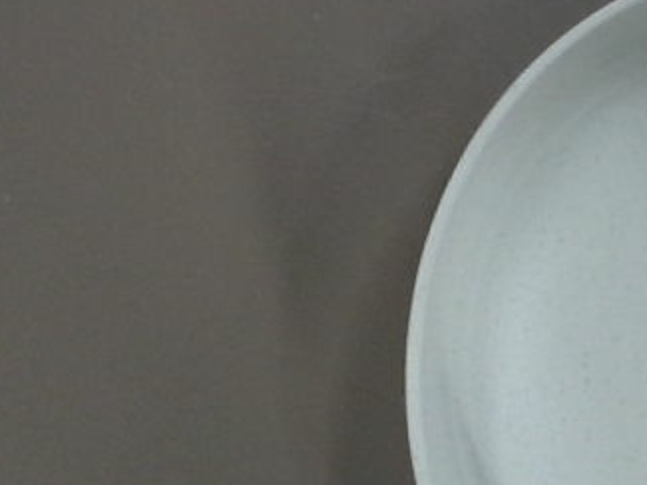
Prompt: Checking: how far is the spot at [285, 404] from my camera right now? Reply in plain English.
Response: Maybe 223 mm.

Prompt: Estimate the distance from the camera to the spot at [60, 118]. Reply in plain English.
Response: I'd say 219 mm.

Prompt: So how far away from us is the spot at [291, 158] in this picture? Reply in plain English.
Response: Around 226 mm.

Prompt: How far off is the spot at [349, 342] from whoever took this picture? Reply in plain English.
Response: About 226 mm from the camera.

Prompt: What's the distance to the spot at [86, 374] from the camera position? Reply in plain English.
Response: 218 mm from the camera.

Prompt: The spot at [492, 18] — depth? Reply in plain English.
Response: That's 234 mm.

